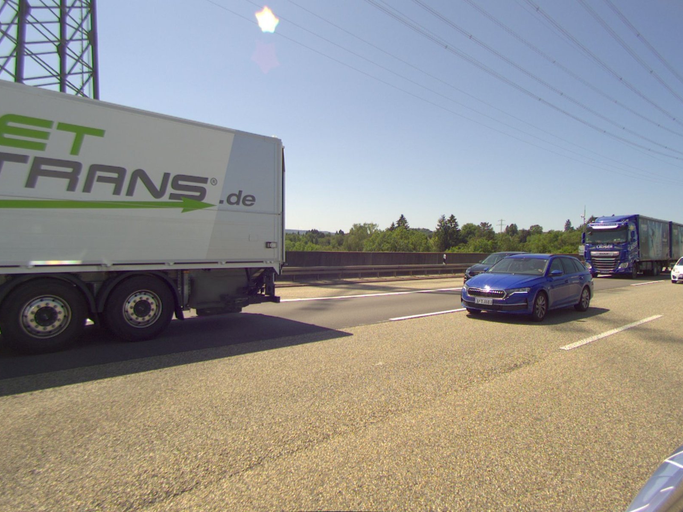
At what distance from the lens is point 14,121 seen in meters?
5.68

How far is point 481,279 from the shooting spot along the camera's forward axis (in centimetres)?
987

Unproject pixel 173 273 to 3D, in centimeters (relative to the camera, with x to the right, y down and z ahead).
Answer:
(-304, 30, 764)

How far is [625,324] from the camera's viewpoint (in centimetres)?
904

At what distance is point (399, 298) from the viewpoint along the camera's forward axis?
1368 cm

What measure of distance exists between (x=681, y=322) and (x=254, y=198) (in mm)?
9297

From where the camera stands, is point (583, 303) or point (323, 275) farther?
point (323, 275)

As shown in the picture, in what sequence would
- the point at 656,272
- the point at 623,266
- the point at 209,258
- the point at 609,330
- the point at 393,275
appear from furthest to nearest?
the point at 656,272 → the point at 623,266 → the point at 393,275 → the point at 609,330 → the point at 209,258

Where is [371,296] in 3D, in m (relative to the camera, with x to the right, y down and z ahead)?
(1.00, 1.29, 14.04)

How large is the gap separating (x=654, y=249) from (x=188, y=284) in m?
31.9

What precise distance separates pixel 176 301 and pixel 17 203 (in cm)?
339

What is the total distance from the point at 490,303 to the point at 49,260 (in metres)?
8.25

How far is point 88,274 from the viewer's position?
6.73 metres

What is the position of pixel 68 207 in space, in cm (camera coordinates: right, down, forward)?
(-396, -68, 610)

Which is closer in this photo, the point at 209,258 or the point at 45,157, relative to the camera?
the point at 45,157

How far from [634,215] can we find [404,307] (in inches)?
908

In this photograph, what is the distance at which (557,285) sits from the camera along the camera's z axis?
32.1 feet

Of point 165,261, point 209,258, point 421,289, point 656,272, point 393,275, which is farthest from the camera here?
point 656,272

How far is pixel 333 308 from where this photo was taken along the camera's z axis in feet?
35.8

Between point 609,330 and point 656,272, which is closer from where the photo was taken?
point 609,330

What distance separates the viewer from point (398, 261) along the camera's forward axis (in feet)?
79.6

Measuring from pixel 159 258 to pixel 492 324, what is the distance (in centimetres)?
651

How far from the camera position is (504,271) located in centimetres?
1025
